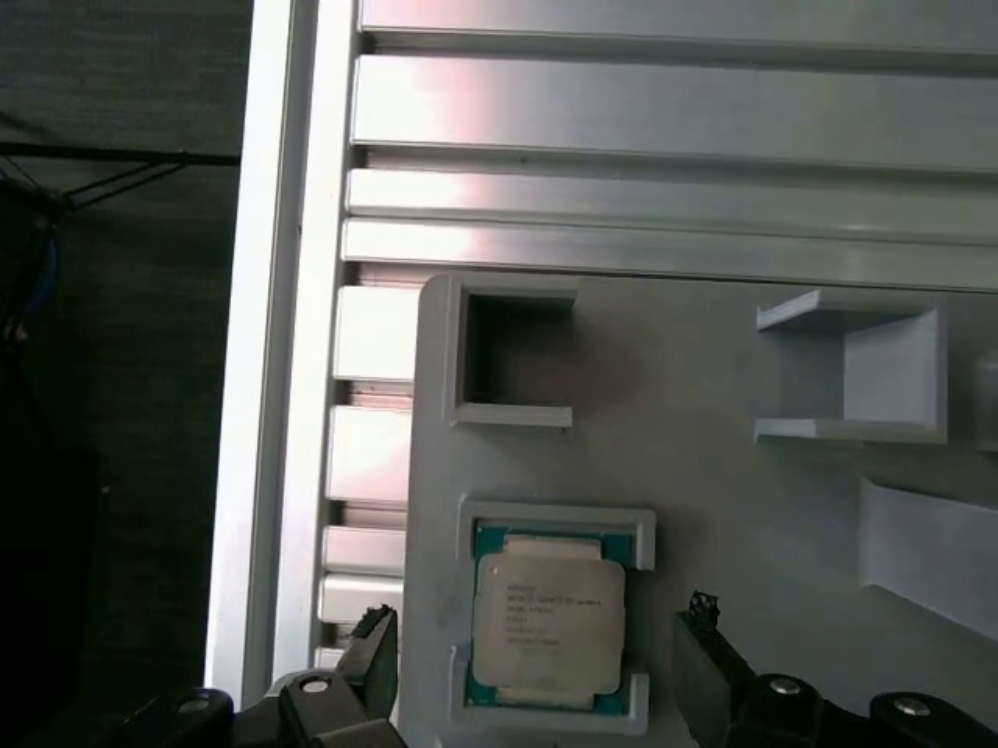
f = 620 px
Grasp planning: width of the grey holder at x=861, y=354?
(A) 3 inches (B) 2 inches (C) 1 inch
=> B
